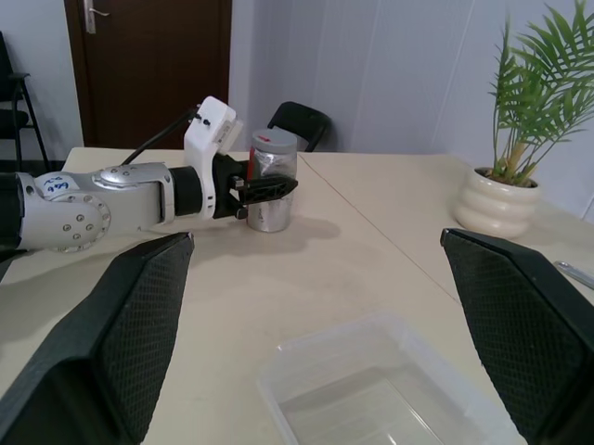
closer to camera (point column 244, row 421 vs point column 191, row 118) ... Point column 244, row 421.
distance camera to point column 409, row 363 ... 28 centimetres.
camera-to-point column 397, row 427 distance ... 24 centimetres.
depth order point column 63, row 198 vs point column 450, row 222 - farther ... Point column 450, row 222.
point column 454, row 423 depth from viewpoint ... 25 centimetres.
point-to-point distance point column 409, row 363–point column 454, row 423 ... 5 centimetres.
point column 191, row 118 → point column 397, row 427 length ... 32 centimetres.
distance from point column 63, row 198 to point column 450, row 222 ... 49 centimetres.
